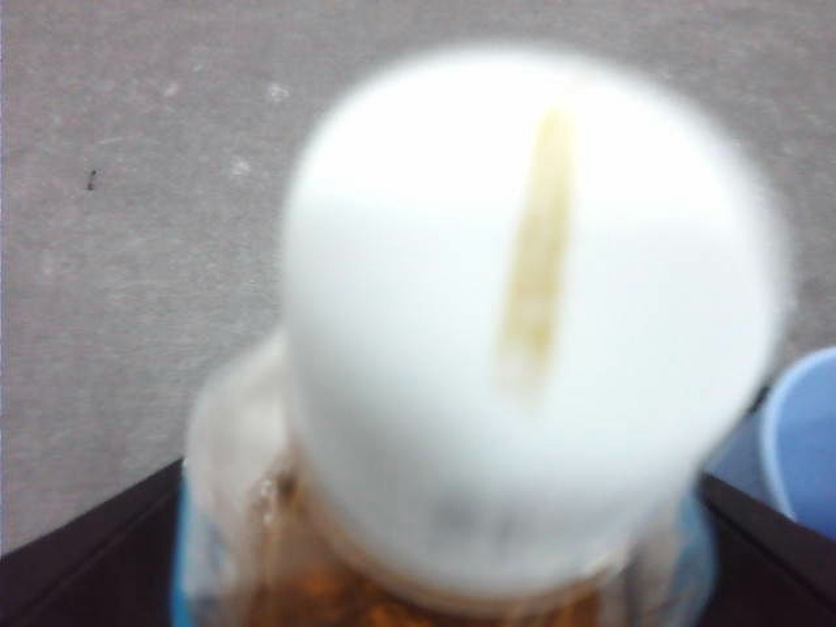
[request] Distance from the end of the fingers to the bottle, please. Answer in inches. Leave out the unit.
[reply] 4.4
